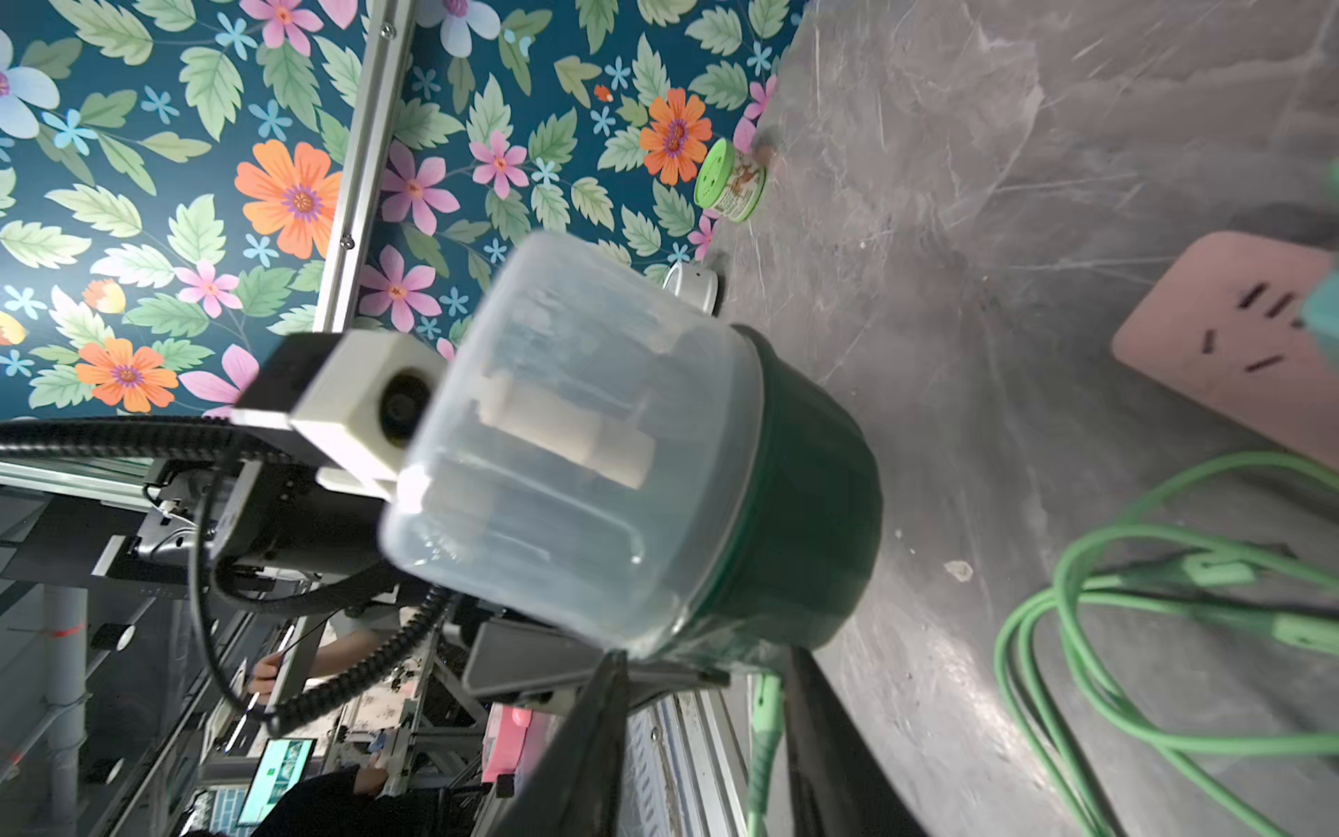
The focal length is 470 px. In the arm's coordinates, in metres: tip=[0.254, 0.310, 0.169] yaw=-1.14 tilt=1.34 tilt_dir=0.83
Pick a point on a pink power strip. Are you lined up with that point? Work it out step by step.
Pink power strip: at (1215, 335)
Spot straight below the gripper: (1095, 726)
Offset right in the image ~ 0.086 m
Offset up in the image ~ 0.084 m
Image right, in the arm's axes = (cos(yaw), sin(yaw)) = (cos(-1.14), sin(-1.14)) = (0.418, -0.909)
Image up, in the arm's axes = (-sin(yaw), cos(yaw)) = (0.909, 0.418)
Move = offset right * image right + offset up * image up = 0.086 * (0.418, -0.909) + 0.084 * (0.909, 0.418) = (0.112, -0.043) m
Goal = tip + move = (0.254, 0.310) + (0.112, -0.043) = (0.366, 0.267) m
Length of the move = sqrt(0.112**2 + (-0.043)**2) = 0.120 m
Lined up (within 0.02 m)? 0.120 >= 0.02, so no
